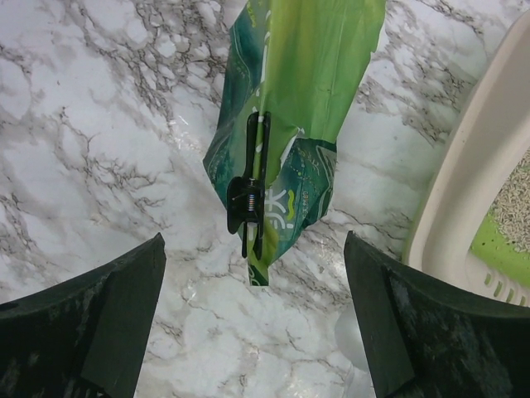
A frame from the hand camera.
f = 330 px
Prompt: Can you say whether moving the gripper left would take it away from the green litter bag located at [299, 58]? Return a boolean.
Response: true

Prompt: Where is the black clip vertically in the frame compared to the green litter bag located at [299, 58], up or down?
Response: down

